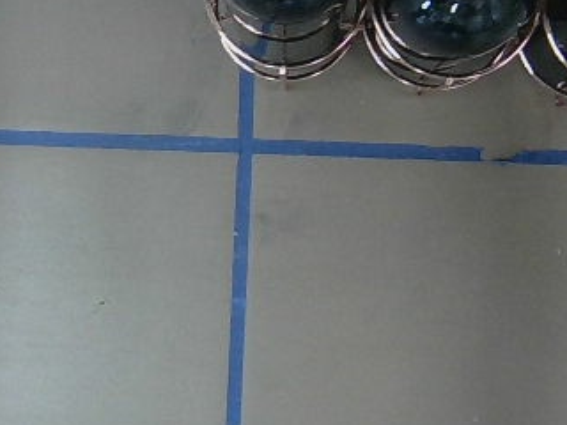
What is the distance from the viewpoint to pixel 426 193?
1.775ft

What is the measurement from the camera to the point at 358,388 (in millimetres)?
549

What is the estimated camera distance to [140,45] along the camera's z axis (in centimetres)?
54.1

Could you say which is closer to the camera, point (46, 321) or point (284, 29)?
point (284, 29)

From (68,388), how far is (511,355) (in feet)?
0.980

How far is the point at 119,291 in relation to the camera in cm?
55.0

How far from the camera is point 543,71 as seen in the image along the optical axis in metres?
0.487

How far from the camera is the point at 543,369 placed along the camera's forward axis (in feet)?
1.789

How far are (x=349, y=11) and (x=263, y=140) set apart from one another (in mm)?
117

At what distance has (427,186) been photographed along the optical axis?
0.541 m

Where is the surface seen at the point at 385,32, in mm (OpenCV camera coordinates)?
(52, -93, 424)

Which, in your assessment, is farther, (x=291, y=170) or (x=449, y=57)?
(x=291, y=170)

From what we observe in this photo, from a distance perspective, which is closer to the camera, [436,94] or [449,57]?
[449,57]

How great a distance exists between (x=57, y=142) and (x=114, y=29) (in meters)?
0.085

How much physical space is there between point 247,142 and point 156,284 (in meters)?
0.113

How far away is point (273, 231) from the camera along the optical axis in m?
0.545

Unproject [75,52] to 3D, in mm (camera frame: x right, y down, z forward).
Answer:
(-139, -107, 542)

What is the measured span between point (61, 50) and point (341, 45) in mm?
197

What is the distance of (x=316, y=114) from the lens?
0.540 m

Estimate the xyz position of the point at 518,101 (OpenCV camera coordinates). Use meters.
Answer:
(0.152, -0.072, 0.536)

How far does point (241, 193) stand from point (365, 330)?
0.123 metres
